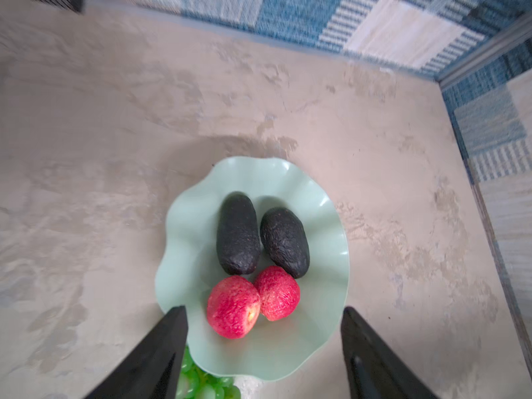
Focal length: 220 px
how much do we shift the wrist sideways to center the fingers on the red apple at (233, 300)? left: 1.1 inches
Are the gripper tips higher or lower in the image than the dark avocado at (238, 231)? lower
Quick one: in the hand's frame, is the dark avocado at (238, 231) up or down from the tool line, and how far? down: 2.7 inches
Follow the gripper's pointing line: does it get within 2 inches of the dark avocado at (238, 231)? nope
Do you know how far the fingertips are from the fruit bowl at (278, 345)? 7.4 inches
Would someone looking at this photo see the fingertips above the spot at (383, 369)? yep
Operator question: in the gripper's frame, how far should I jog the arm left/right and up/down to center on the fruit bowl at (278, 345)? right: 0.7 inches, down: 6.5 inches
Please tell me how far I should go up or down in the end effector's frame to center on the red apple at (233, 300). down: 3.9 inches
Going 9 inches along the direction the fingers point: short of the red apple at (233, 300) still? nope
